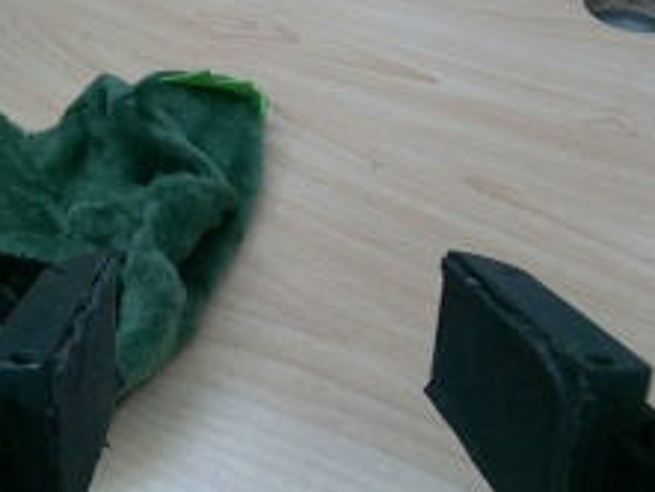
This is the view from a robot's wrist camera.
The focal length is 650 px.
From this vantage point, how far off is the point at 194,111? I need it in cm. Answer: 24.7
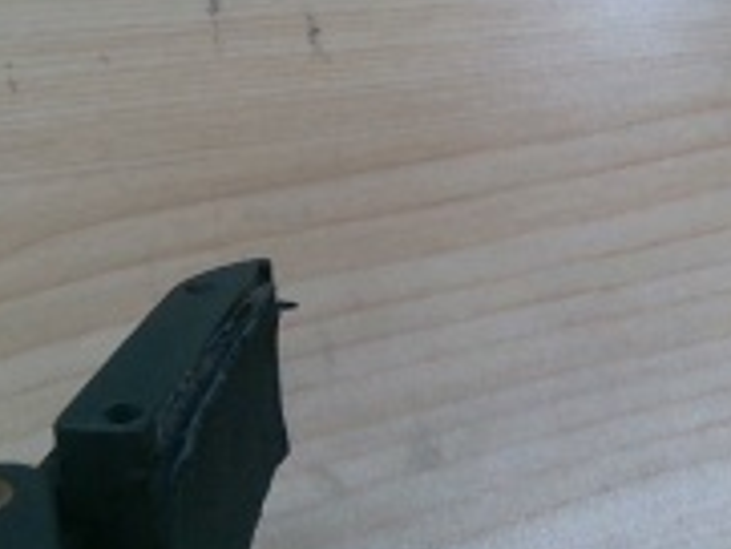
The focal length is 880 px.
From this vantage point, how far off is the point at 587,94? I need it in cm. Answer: 19.2
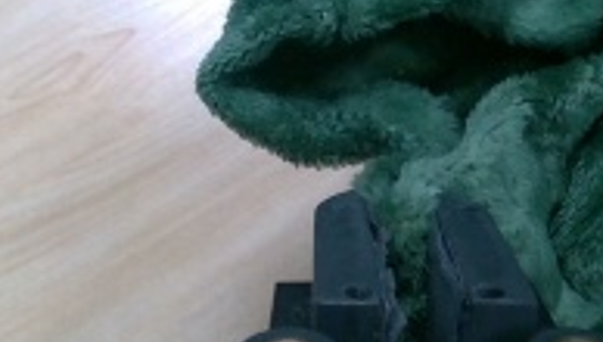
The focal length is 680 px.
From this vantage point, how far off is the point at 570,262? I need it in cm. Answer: 13.3
